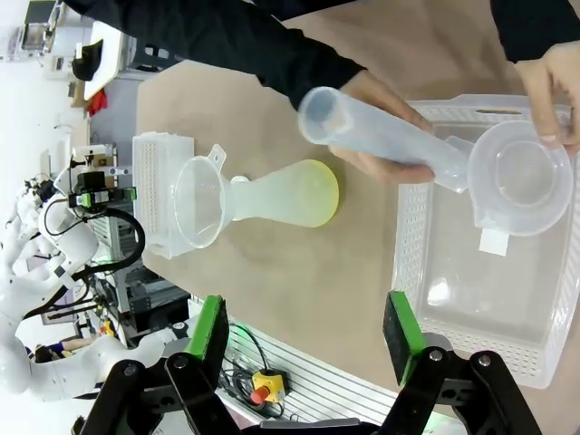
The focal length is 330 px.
The scene depth at the surface at (24, 98) is two hundred ninety-five centimetres.
The z-distance from the camera to the surface at (161, 326) is two hundred twenty-two centimetres.
The surface at (56, 94) lies at roughly three hundred thirty-two centimetres from the camera.
The scene depth at the surface at (357, 233) is forty-seven centimetres.
Relative to the camera, the surface at (53, 67) sits at a depth of three hundred three centimetres.
